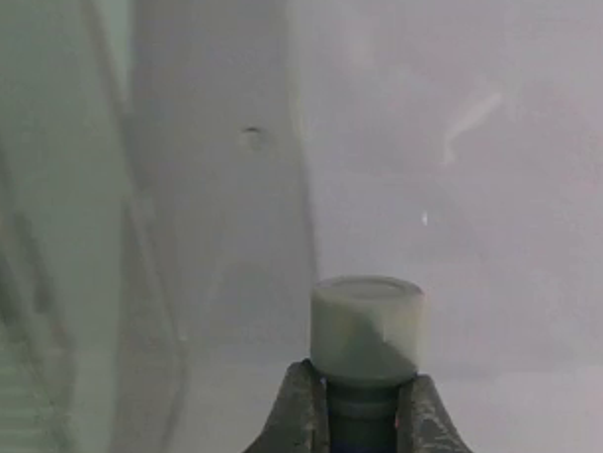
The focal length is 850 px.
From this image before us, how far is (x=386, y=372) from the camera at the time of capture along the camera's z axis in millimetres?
130

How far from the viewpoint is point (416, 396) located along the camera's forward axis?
0.407 ft

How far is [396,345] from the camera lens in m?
0.13

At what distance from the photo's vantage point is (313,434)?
111mm

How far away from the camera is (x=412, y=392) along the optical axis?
0.413 feet
